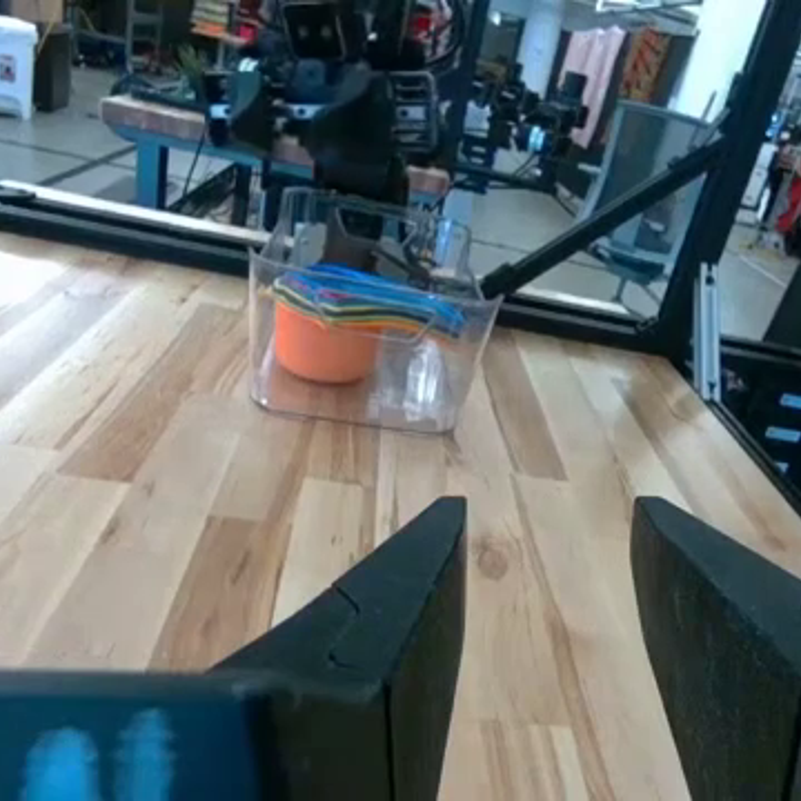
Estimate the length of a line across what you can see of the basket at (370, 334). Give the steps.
True size ≈ 15.8 cm
Opposite edges: (251, 295), (489, 328)
Size in the image = √((489 - 251)² + (328 - 295)²) = 240 px
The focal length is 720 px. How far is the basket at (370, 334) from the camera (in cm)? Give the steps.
Depth = focal length · true size / size in the image = 720 · 15.8 / 240 = 47.4 cm
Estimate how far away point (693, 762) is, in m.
0.083
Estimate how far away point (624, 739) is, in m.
0.311
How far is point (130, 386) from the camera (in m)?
0.481
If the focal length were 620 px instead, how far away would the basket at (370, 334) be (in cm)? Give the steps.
Depth = focal length · true size / size in the image = 620 · 15.8 / 240 = 40.8 cm
